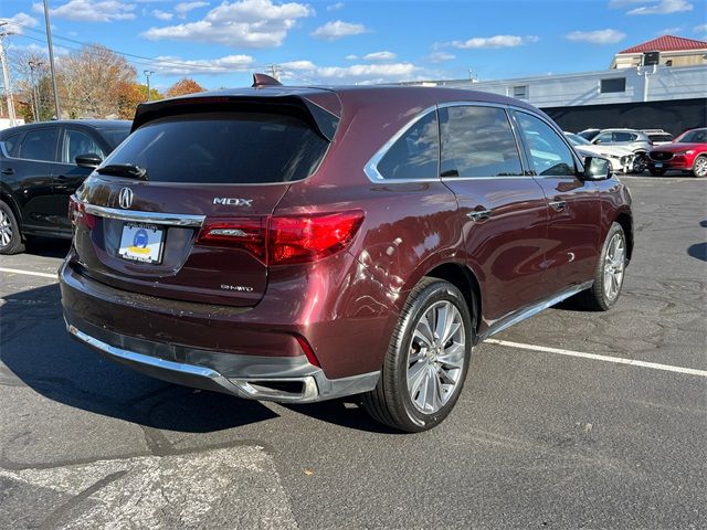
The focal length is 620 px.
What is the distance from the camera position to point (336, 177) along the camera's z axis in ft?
9.45

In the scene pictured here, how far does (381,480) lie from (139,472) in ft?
3.84

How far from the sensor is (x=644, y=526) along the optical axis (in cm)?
257

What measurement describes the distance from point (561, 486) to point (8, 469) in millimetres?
2662

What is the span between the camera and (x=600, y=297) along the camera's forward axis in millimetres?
5395

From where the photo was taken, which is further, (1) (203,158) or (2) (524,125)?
(2) (524,125)

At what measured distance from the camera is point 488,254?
144 inches

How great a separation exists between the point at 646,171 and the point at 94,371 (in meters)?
24.6

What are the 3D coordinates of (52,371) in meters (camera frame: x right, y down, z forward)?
(-2.09, 0.74, 4.29)

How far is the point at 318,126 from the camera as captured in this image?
2967 millimetres

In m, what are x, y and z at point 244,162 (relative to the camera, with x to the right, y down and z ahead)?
(-0.52, -0.48, 2.93)

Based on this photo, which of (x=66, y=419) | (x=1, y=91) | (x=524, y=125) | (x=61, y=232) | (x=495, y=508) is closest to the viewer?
(x=495, y=508)

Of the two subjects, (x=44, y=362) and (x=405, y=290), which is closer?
(x=405, y=290)

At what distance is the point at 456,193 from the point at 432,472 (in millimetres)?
1490

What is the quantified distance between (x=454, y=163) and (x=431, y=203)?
0.49 m

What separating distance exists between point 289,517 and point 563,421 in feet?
5.59

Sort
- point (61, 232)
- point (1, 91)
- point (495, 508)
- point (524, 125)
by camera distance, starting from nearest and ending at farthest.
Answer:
point (495, 508)
point (524, 125)
point (61, 232)
point (1, 91)

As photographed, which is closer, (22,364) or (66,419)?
(66,419)

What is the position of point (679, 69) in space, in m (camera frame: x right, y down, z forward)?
(17.92, -10.77, 33.97)

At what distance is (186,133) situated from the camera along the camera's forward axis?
326 cm

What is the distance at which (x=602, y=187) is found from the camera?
5.20 metres

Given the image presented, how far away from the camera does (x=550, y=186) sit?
443cm

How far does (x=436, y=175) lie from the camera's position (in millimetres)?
3445
